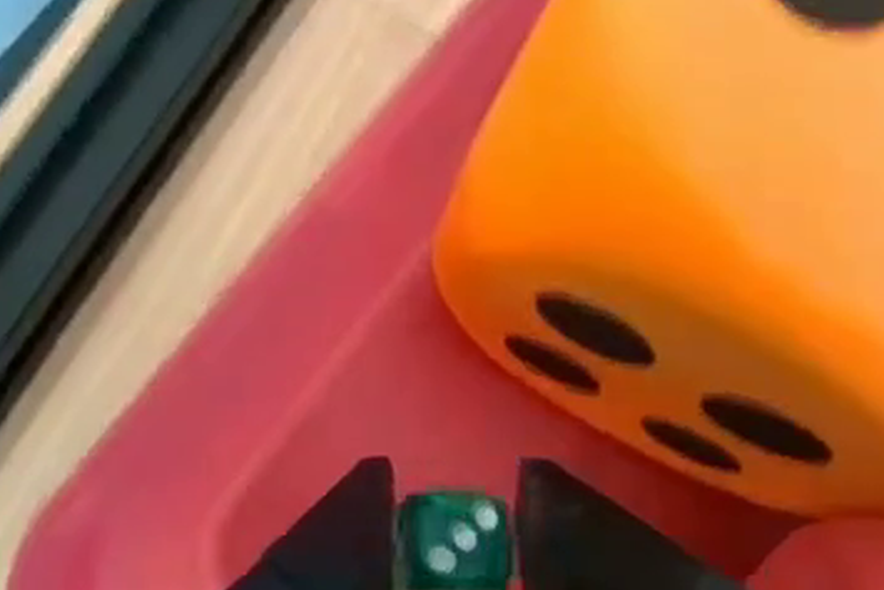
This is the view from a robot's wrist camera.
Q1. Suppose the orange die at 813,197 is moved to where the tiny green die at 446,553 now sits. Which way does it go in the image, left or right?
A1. left

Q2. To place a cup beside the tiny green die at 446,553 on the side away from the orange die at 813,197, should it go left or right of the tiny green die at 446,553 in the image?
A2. left

